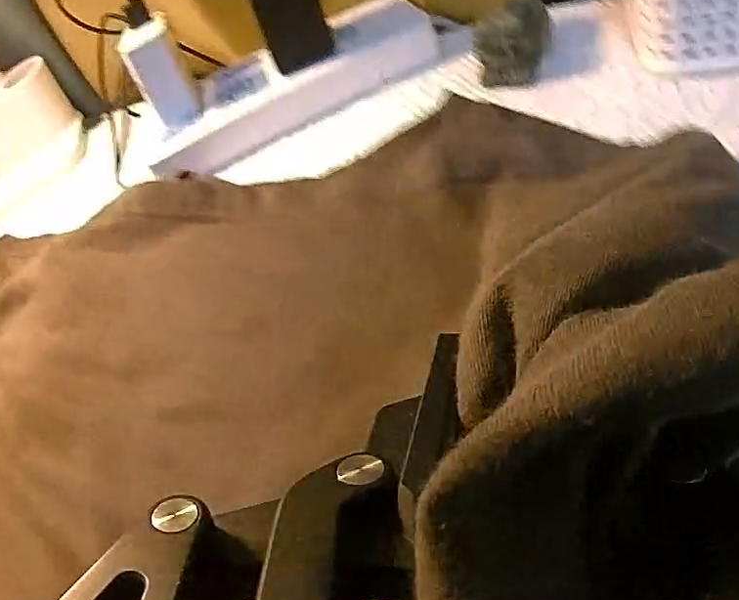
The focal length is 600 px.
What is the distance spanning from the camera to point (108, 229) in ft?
0.962

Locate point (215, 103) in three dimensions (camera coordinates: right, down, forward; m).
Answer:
(-0.094, -0.110, 0.333)

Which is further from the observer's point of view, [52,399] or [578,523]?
[52,399]

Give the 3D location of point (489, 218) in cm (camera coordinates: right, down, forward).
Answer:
(4.5, -3.0, 22.0)

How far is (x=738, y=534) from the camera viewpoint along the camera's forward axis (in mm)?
62

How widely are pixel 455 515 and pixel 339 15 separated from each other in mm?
357

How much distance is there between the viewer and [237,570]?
79 millimetres

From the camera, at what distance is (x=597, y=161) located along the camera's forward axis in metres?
0.214

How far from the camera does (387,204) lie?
24.5 cm

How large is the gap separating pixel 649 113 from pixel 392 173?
0.395 feet

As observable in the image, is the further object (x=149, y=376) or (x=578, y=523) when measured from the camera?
(x=149, y=376)

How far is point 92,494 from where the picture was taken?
21.6 cm

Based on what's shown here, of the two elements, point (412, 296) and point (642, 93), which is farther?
point (642, 93)

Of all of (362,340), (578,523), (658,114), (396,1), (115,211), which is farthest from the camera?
(396,1)

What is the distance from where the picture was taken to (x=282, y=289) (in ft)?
0.806

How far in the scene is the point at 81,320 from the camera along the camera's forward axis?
10.35 inches

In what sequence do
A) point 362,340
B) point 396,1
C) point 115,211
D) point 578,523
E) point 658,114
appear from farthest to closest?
point 396,1
point 115,211
point 658,114
point 362,340
point 578,523

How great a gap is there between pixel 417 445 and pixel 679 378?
4.0cm

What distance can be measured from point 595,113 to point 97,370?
0.843 feet

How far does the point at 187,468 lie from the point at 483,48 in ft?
0.777

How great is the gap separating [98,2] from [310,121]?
0.197 meters

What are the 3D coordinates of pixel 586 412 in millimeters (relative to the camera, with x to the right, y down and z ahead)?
(25, 14, 68)

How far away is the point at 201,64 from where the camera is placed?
379mm
